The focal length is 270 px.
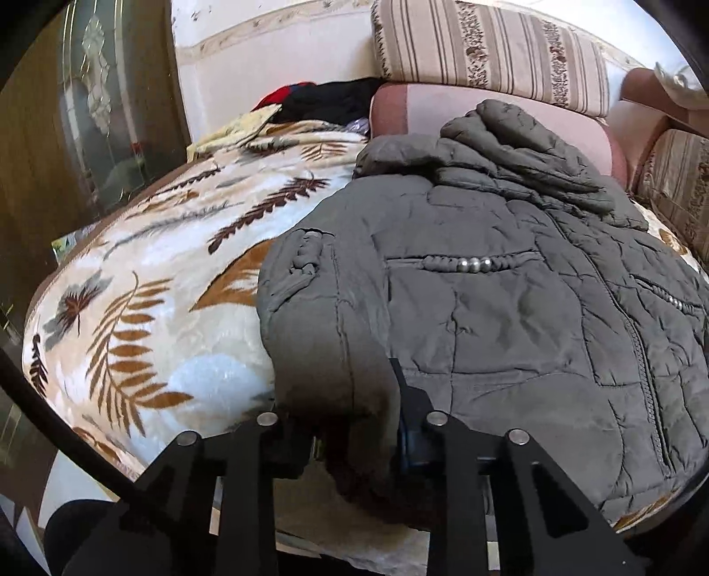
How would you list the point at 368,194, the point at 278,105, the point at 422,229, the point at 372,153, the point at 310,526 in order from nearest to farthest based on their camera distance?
the point at 310,526
the point at 422,229
the point at 368,194
the point at 372,153
the point at 278,105

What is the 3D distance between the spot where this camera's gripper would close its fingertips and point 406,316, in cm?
4.0

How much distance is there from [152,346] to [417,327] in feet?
0.633

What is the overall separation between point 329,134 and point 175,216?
43.8 cm

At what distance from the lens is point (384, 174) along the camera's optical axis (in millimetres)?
330

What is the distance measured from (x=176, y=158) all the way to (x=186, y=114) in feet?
0.701

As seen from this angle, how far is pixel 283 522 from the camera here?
95mm

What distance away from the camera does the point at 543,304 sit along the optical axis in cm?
14.2

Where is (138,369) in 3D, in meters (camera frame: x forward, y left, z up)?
(0.154, 0.163, -0.055)

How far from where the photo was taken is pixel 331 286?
11.9cm

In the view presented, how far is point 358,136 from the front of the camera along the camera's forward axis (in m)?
0.627

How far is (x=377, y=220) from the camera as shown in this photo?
23.0cm

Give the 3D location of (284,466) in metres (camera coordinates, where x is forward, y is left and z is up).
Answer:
(0.064, 0.019, -0.048)

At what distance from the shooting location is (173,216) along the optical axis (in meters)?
0.359

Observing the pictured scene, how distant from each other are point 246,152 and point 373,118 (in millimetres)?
358

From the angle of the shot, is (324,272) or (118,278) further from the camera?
(118,278)

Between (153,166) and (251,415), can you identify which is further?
(153,166)

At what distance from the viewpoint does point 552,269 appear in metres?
0.170

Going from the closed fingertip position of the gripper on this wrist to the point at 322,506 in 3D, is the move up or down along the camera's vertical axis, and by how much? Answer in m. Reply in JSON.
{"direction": "down", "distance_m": 0.061}

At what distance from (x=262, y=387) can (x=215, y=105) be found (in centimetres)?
130.4

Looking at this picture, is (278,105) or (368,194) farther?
(278,105)

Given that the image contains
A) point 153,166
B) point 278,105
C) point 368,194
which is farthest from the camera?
point 153,166

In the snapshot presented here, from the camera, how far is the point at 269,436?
0.072 m

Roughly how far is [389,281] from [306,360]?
97mm

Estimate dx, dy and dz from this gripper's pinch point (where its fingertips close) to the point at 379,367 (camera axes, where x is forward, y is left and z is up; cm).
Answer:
(-4.5, -0.9, 1.2)

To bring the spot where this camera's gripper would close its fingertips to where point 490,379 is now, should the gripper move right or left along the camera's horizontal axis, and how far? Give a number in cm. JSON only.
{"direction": "right", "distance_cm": 6.3}

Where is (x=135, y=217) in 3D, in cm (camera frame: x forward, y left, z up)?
(38.6, 42.0, 15.2)
